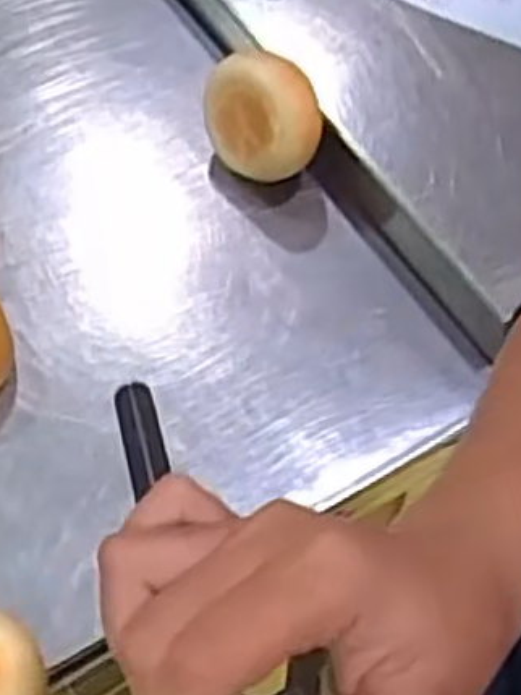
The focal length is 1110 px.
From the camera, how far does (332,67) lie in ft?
2.267

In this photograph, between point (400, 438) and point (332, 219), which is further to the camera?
point (332, 219)

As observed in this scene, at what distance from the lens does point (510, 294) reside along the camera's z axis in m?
0.619

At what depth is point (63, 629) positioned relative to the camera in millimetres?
546

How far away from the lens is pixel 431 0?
726mm

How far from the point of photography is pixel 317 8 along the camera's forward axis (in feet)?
2.360

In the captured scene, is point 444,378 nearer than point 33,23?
Yes

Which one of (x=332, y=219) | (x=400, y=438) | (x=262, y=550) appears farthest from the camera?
(x=332, y=219)

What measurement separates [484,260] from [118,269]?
21.3 cm

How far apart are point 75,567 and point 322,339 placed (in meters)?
0.190

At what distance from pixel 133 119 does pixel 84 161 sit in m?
0.047

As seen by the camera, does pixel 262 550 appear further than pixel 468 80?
No

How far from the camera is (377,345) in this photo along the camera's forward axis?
0.636m

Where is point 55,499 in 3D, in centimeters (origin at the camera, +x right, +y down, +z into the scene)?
(-10.6, 7.9, 58.1)

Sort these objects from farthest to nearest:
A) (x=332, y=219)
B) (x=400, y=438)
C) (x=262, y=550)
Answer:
1. (x=332, y=219)
2. (x=400, y=438)
3. (x=262, y=550)

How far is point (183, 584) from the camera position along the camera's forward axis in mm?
257

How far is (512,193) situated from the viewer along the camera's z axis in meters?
0.649

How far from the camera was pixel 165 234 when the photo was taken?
67.8 centimetres

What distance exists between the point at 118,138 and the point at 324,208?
14.3cm

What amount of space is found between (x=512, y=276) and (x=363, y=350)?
0.093 m

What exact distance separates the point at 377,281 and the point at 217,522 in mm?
403

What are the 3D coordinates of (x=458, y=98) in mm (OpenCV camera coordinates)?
(123, -154, 687)

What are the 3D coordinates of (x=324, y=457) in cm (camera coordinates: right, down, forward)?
(3.5, 6.0, 60.0)
